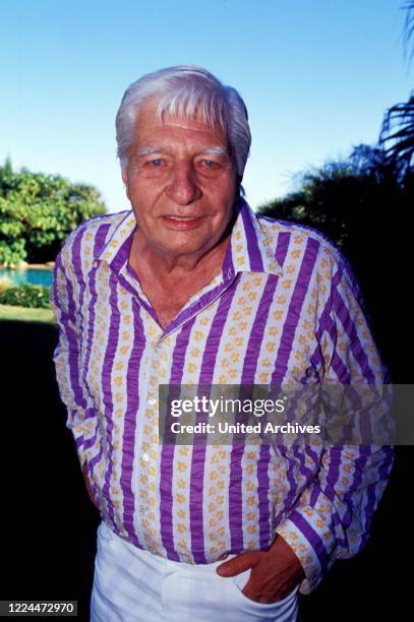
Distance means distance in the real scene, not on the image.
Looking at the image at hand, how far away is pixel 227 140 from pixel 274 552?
110 centimetres

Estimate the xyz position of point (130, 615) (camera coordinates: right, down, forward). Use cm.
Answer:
(-22, 86, 153)

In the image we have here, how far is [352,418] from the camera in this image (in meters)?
1.52

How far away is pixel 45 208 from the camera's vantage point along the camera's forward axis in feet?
57.5

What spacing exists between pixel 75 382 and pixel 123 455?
0.54m

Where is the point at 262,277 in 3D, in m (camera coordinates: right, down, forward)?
(0.15, -0.09, 1.42)

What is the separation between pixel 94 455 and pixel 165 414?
39cm

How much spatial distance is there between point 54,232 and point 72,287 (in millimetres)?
17288

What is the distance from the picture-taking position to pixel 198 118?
1377 millimetres

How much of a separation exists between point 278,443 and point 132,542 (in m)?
0.51

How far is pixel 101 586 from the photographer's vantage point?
63.9 inches

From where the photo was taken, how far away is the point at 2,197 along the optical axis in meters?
17.4

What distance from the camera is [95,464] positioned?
1635 mm

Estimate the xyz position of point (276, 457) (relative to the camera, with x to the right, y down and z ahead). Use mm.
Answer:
(182, 386, 1414)

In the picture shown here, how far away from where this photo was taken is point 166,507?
55.7 inches

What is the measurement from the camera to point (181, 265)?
1505 millimetres

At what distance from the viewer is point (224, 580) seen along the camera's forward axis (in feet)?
4.75

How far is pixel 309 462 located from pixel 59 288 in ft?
3.28
